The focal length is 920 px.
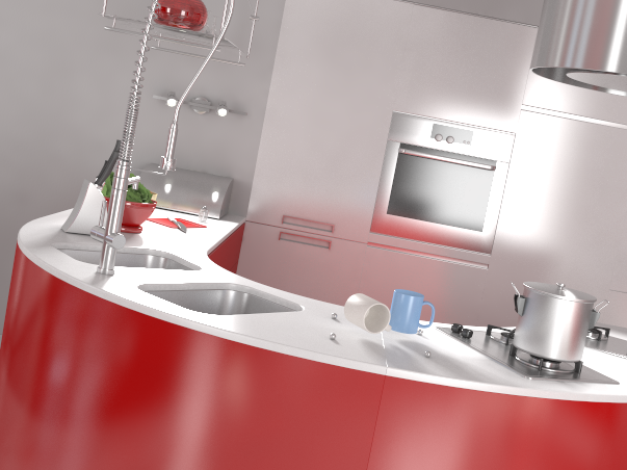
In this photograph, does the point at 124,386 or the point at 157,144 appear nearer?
the point at 124,386

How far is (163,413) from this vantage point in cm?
222

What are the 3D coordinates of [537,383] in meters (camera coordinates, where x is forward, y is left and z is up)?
(2.19, -0.53, -0.35)

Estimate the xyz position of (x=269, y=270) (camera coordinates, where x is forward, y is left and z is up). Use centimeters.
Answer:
(450, 21, -17)

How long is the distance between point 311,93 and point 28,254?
6.74ft

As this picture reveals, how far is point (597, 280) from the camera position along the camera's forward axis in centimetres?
445

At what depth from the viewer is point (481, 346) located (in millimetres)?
2461

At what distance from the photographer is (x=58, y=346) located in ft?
8.02

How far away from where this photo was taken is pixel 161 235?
11.2 ft

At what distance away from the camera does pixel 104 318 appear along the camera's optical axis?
7.62 ft

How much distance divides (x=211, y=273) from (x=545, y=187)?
85.1 inches

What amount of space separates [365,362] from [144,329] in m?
0.55

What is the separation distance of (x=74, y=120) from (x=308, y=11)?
1.23m

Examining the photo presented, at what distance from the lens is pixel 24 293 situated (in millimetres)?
2648

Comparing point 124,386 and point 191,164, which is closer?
point 124,386

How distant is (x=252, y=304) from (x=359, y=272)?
1813 millimetres

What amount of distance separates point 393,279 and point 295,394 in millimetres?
2411

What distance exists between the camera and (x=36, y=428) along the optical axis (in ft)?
8.22

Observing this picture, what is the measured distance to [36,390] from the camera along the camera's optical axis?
99.0 inches

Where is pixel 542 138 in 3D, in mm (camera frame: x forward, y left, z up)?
(4380, -1097, 461)

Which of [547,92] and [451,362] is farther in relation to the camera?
[547,92]
